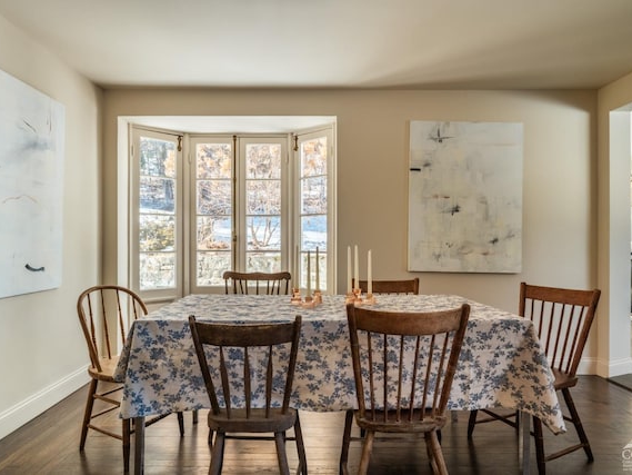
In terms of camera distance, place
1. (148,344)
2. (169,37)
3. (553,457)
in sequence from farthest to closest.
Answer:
(169,37) > (553,457) > (148,344)

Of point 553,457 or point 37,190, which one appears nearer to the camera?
point 553,457

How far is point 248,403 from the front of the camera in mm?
1504

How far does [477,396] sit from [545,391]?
0.88 feet

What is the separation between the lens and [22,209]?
2.41 meters

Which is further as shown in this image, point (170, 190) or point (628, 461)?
point (170, 190)

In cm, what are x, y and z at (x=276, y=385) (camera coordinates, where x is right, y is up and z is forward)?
(-17, -63, 170)

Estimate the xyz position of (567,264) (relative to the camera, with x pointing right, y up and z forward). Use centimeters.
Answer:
(219, -23, 354)

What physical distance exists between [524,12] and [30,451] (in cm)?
368

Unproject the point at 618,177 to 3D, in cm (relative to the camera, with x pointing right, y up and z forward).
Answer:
(255, 51, 343)

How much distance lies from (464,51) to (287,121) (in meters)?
1.54

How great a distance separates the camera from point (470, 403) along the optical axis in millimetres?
1759

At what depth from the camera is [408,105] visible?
3.49 meters

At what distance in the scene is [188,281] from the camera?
154 inches

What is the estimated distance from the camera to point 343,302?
7.30ft

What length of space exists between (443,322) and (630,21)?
92.0 inches

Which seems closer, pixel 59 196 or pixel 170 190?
pixel 59 196

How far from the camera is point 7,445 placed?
218cm

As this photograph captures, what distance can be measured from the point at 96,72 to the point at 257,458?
302cm

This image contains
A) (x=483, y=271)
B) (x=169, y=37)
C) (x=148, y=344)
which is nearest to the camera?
(x=148, y=344)

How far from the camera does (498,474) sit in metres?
1.99

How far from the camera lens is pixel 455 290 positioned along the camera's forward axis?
3.50 m

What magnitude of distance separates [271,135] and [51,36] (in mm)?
1901
